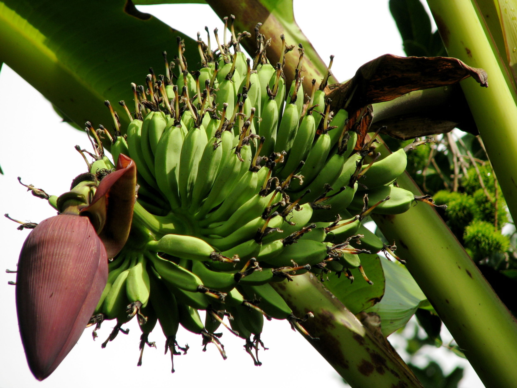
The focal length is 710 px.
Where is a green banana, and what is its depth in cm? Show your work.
Pixel: (169, 163)
Edges: (171, 126), (171, 208)
Size in pixels = 208 − 126 = 82 px
Actual size ≈ 11.5 cm
Depth = focal length × actual size ÷ size in pixels = 710 × 11.5 ÷ 82 = 99.6 cm
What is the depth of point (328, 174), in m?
1.03
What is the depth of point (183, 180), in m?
0.98
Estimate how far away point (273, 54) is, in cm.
125.5
